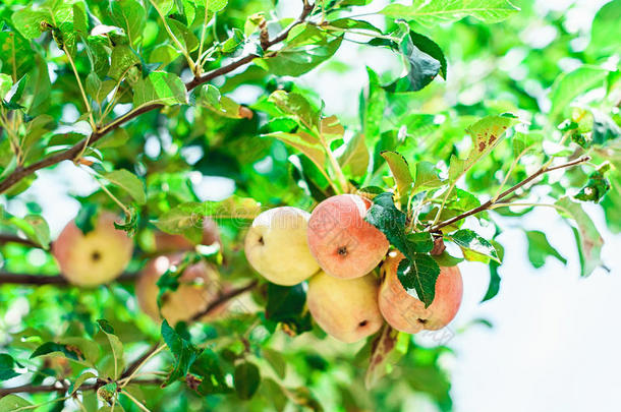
Query: What's your best estimate of how long the apple cluster seen at column 346, row 270 is? Answer in centimeters. No need to be exact.
Result: 17 cm end to end.
Query: The red apple seen at column 345, row 237 — how wide is it in reality? Answer in centimeters. No need to be exact.
Result: Looks like 6 cm.
Query: What distance is the apple cluster seen at column 346, row 270 from the camera at? Answer in centimeters. No need to be exact.
Result: Looks like 66 cm.
